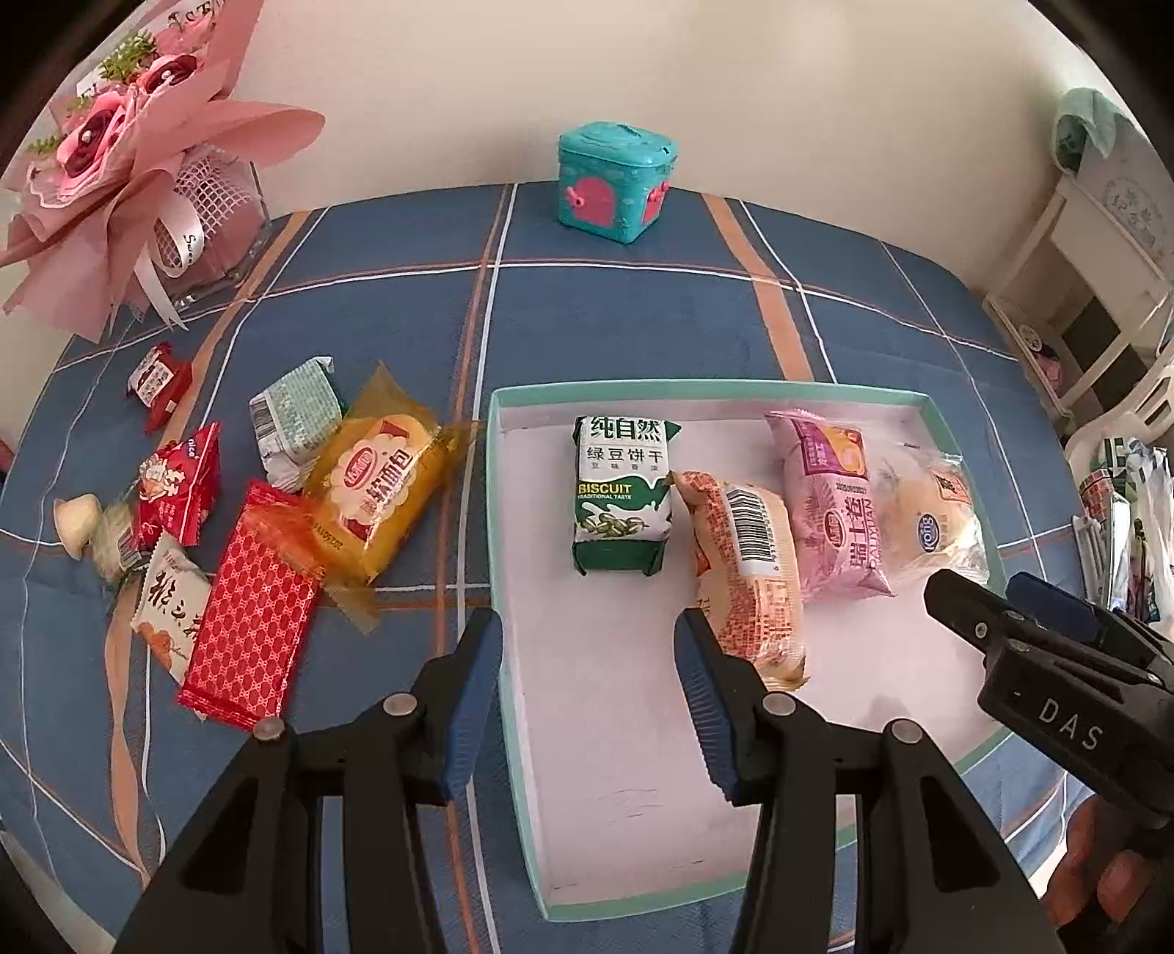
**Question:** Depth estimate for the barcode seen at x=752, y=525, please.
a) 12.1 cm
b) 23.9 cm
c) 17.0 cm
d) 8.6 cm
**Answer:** c

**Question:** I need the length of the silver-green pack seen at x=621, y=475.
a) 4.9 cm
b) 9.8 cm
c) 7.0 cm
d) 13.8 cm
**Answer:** c

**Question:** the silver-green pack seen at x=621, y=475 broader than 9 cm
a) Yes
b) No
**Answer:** b

